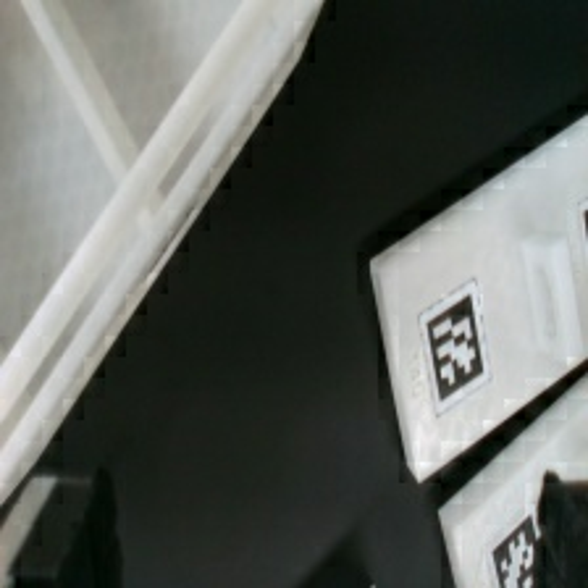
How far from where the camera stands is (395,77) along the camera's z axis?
17.3 cm

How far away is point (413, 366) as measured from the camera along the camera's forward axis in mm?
168

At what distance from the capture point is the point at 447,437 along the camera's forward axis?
6.74 inches

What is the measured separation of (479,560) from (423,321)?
0.210ft

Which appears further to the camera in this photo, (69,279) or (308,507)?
(308,507)

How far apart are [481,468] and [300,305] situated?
93 mm

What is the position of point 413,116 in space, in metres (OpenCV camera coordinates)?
(0.049, -0.041, 0.175)

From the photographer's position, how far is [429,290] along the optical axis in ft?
0.549

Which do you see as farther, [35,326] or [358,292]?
[358,292]

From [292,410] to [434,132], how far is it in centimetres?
9.0

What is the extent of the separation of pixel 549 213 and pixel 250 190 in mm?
124

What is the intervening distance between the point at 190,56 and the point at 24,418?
3.63 inches

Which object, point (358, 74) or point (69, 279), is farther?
point (358, 74)

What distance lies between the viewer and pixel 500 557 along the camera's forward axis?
179 mm

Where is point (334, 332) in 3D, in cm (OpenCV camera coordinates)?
(1.5, 1.0, 17.5)

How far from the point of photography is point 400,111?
0.174 meters

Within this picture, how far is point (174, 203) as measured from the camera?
0.109m

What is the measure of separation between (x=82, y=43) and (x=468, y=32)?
15.4 centimetres

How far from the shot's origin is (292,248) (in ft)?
0.559

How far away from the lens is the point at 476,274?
17.0cm

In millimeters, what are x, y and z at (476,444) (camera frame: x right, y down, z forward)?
(80, 39, 186)
